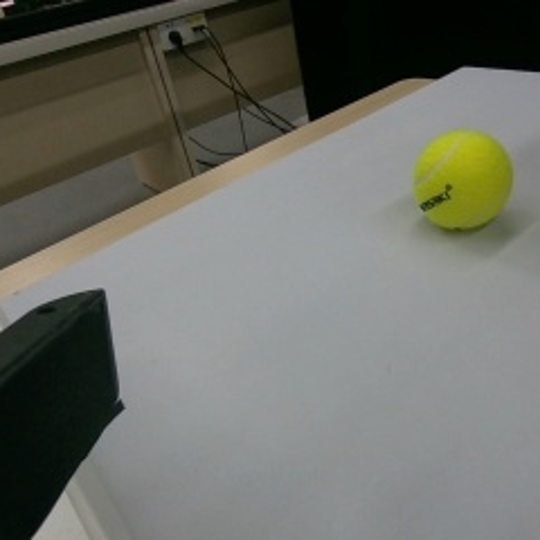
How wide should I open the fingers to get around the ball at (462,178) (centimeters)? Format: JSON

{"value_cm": 6.5}

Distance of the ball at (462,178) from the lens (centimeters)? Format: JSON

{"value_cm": 31.9}

